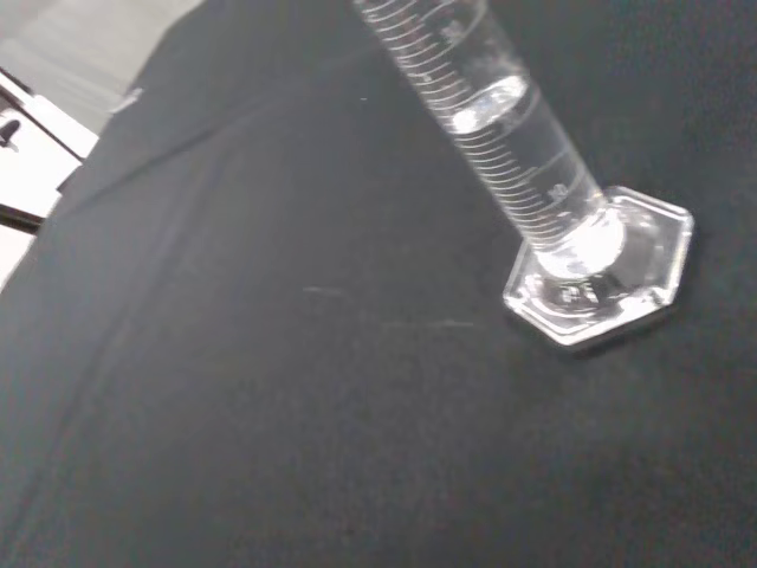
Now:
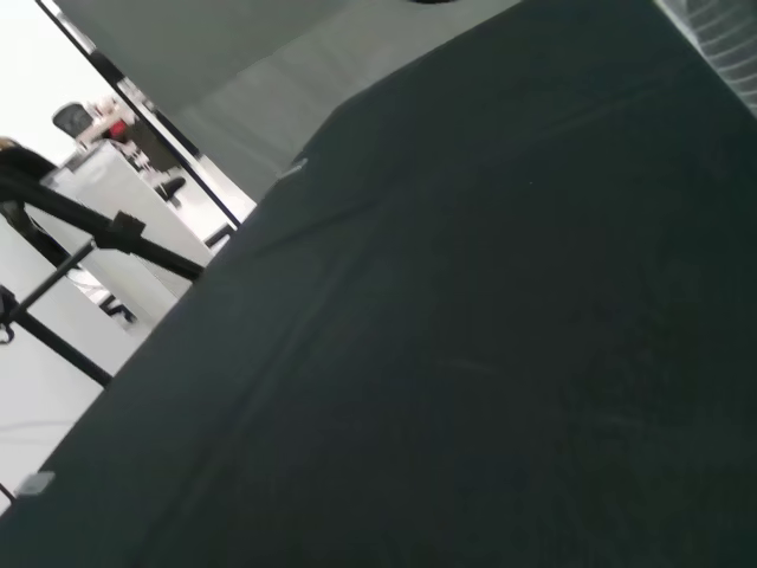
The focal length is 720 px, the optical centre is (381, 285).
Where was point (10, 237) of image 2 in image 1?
out of view
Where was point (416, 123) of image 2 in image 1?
[249, 41]
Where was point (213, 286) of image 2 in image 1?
[55, 242]
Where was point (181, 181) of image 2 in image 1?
[16, 124]
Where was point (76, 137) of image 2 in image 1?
out of view
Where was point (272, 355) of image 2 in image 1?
[125, 304]
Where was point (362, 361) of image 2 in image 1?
[216, 299]
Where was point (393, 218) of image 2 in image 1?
[234, 146]
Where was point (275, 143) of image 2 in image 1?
[111, 71]
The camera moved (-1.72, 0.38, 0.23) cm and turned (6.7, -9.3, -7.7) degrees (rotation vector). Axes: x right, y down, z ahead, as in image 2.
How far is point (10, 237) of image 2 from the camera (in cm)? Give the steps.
Match in image 1: out of view, so can't triangulate
Depth ≈ 266.7 cm
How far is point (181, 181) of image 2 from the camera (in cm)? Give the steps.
Match in image 1: (16, 124)
Lens distortion: small
With the camera's turn undone = (16, 124) rotated by (-6.7, 9.3, 7.7) degrees = (175, 182)
Shift in x = 175 − 181 = -6 px, too small to triangulate
Depth ≈ 326.6 cm
